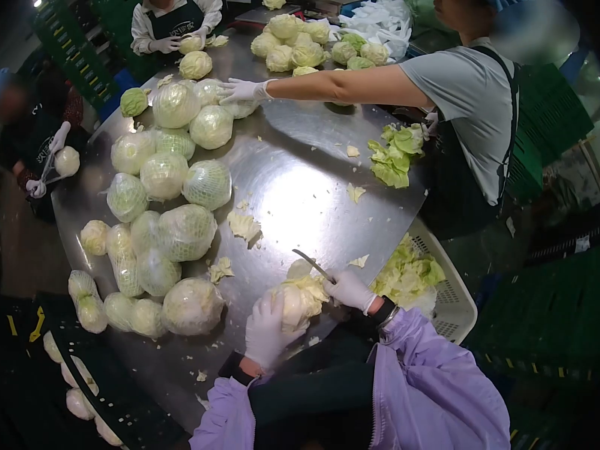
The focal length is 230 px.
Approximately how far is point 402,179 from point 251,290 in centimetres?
52.5

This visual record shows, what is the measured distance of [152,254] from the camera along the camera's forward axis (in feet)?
1.50

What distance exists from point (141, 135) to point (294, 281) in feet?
1.79

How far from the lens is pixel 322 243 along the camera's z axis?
1.935 ft

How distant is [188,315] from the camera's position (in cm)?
41.2

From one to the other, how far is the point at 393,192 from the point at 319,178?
8.59 inches

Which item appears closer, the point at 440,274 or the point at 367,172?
the point at 367,172

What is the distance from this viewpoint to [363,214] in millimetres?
607

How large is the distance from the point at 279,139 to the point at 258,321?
520 millimetres

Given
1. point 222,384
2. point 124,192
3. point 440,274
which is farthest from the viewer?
point 440,274

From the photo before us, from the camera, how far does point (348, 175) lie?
637 mm

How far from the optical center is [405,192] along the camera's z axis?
626mm

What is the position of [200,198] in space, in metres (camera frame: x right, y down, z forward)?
(-0.234, -0.061, 0.507)

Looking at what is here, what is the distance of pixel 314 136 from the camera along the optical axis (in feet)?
2.20

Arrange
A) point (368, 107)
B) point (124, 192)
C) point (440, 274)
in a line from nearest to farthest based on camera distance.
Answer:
1. point (124, 192)
2. point (368, 107)
3. point (440, 274)

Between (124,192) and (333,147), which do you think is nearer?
(124,192)

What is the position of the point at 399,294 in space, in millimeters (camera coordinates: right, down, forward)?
(404, 279, 839)

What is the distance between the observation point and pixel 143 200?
48.8cm

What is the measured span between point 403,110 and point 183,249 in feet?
2.56

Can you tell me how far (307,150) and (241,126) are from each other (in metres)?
0.24

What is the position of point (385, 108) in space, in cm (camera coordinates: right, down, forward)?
(32.0, -42.5, 72.7)

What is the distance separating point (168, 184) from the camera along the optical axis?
48.7cm

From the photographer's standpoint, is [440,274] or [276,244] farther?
[440,274]
